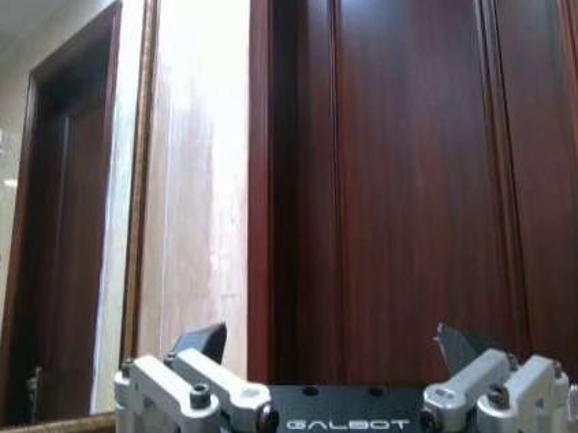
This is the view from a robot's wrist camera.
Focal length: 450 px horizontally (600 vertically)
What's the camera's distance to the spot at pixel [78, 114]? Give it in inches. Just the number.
68.0
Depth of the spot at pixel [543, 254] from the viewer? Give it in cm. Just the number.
77.5
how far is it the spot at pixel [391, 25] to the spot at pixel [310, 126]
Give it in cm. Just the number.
27.8
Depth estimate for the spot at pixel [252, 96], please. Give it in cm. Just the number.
114.7
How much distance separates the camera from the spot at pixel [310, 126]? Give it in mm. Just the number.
1166
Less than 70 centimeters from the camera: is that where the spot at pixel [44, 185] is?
no
